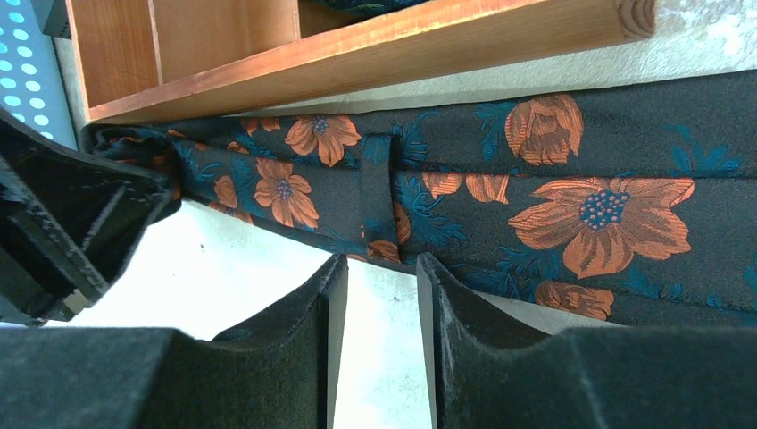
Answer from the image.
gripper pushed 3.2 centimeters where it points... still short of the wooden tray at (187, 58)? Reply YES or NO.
YES
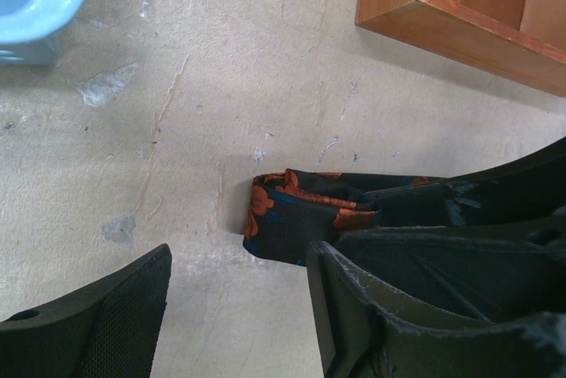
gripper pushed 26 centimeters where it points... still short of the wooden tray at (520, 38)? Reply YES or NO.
NO
